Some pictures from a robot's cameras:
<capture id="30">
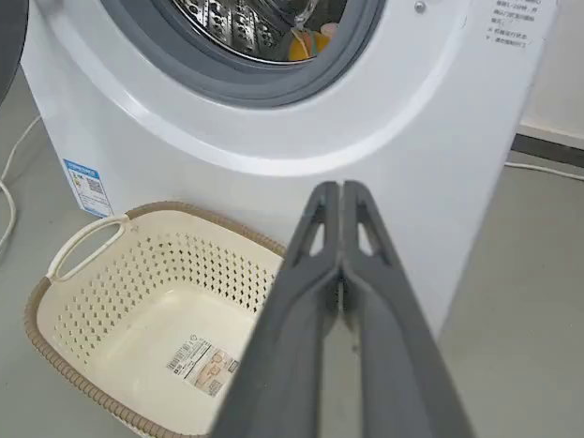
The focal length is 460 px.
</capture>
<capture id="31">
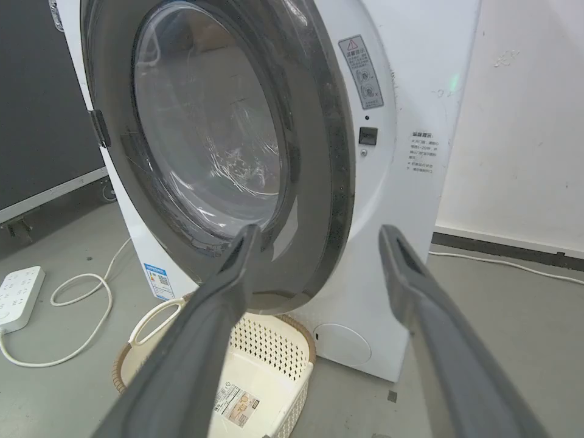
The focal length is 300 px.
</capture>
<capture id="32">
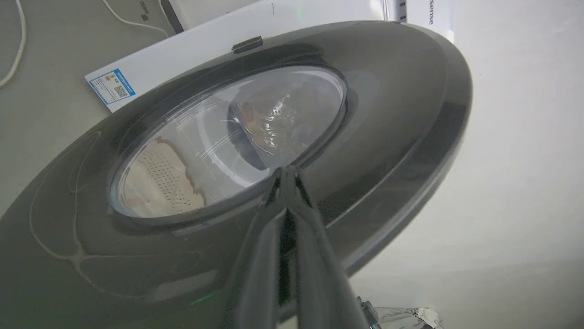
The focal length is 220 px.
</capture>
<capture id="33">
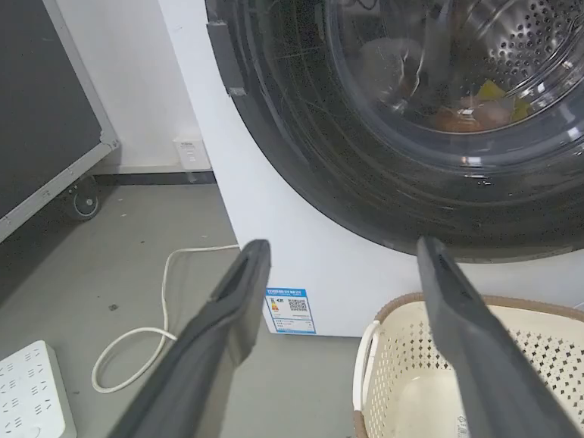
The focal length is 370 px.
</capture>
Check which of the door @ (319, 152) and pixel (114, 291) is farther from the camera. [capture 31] Pixel (114, 291).
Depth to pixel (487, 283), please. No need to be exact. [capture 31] About 795 mm.
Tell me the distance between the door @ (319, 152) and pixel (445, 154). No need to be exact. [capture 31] About 170 mm.
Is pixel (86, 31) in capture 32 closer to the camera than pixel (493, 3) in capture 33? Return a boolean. False
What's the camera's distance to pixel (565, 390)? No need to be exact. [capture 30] About 603 mm.
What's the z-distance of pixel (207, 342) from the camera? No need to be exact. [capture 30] About 663 mm.
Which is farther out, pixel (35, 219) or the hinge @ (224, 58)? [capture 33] Pixel (35, 219).
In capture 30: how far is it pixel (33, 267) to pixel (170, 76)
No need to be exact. About 428 mm.
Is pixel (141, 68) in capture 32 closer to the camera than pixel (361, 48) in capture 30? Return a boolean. False
